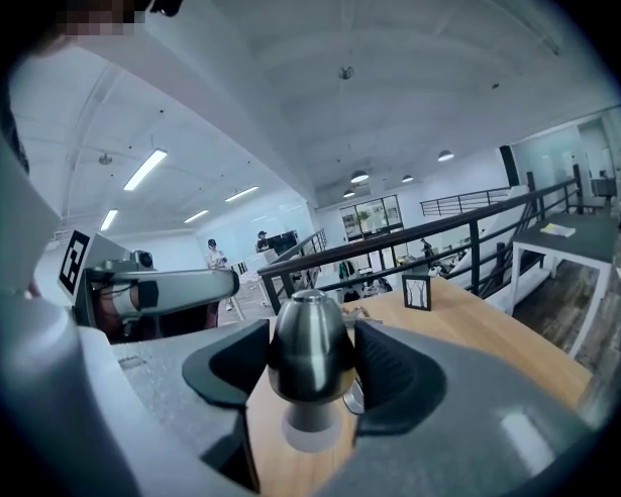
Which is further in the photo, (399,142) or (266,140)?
(399,142)

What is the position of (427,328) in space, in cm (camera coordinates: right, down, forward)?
(39.8, 27.7, 40.8)

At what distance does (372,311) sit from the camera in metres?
0.633

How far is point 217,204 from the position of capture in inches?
216.28

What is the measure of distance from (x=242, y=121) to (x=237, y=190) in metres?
5.034

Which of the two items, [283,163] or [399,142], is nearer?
[283,163]

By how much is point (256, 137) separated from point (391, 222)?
6857 mm

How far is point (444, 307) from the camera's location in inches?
17.97

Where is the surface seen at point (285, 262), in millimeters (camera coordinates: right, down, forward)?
(-165, 89, 980)

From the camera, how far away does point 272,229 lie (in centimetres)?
537.9

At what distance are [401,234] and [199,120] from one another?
346.7 centimetres

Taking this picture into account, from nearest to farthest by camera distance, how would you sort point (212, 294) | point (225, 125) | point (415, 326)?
point (212, 294) → point (415, 326) → point (225, 125)

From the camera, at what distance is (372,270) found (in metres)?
7.712

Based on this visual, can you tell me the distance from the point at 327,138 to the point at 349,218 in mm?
3835

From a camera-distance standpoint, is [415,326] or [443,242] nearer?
[415,326]

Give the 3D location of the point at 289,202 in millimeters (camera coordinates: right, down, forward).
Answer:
(-755, -1631, 5224)

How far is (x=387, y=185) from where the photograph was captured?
6.079m

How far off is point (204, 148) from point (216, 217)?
3.456m

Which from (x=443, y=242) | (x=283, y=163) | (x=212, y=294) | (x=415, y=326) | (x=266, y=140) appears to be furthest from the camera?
(x=443, y=242)

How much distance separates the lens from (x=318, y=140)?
363.6 cm

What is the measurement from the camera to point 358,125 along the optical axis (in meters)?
3.243

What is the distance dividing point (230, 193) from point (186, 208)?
2.072 m

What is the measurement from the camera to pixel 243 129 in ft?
3.372
